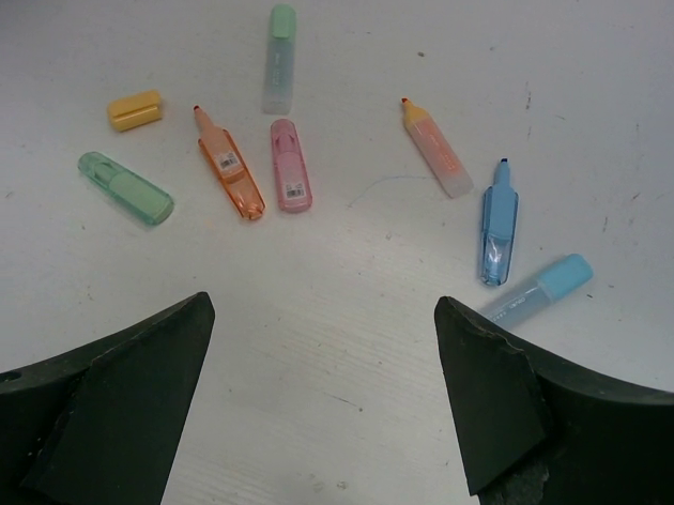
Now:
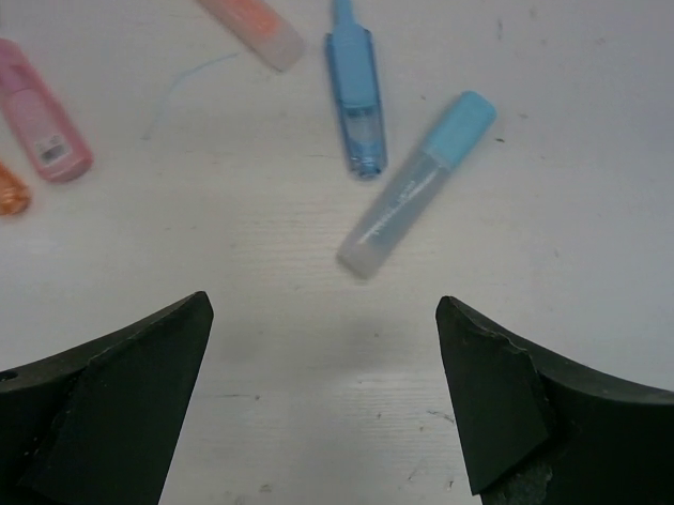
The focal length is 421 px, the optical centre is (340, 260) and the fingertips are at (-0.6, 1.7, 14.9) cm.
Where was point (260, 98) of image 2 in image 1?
[431, 209]
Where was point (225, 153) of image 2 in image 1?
[397, 234]
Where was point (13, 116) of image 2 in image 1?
[278, 163]
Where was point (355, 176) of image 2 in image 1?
[481, 281]
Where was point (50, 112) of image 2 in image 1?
[302, 169]
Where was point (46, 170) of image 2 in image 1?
[284, 201]
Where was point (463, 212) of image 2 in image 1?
[552, 334]
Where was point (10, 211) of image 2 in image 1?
[249, 217]
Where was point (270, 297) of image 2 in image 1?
[394, 341]
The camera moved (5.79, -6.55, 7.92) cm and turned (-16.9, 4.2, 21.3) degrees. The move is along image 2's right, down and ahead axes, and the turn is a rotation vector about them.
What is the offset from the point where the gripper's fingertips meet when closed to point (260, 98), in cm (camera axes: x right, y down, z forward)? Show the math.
In image 1: (431, 209)
Lens distortion: small
With the camera's turn undone = (431, 209) rotated by (16.9, -4.2, -21.3) degrees = (356, 51)
Disparity in x = 356 - 260 = 96 px
Pixels from centre = 356 - 340 = 16 px
Depth = (focal length * move right - pixels from centre * move ahead) / disparity = (421 * 5.79 - 16 * 7.92) / 96 = (2437.59 - 126.72) / 96 = 2310.87 / 96 = 24.1 cm
Right of the camera = (x - centre x) * depth / focal length = (260 - 340) * 24.1 / 421 = -4.6 cm
Down from the camera = (y - centre y) * depth / focal length = (98 - 260) * 24.1 / 421 = -9.3 cm
From the fingertips = (right, down, depth) - fingertips = (-4.6, -9.3, 24.1) - (-0.6, 1.7, 14.9) = (-4.0, -11.0, 9.2) cm
Between the fingers? no
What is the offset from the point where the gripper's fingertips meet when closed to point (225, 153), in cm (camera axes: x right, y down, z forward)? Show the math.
In image 1: (397, 234)
Lens distortion: small
With the camera's turn undone = (397, 234) rotated by (16.9, -4.2, -21.3) degrees = (331, 92)
Disparity in x = 331 - 225 = 106 px
Pixels from centre = 331 - 340 = -9 px
Depth = (focal length * move right - pixels from centre * move ahead) / disparity = (421 * 5.79 - (-9) * 7.92) / 106 = (2437.59 - (-71.28)) / 106 = 2508.87 / 106 = 23.7 cm
Right of the camera = (x - centre x) * depth / focal length = (225 - 340) * 23.7 / 421 = -6.5 cm
Down from the camera = (y - centre y) * depth / focal length = (153 - 260) * 23.7 / 421 = -6.0 cm
From the fingertips = (right, down, depth) - fingertips = (-6.5, -6.0, 23.7) - (-0.6, 1.7, 14.9) = (-5.9, -7.7, 8.8) cm
Between the fingers? no
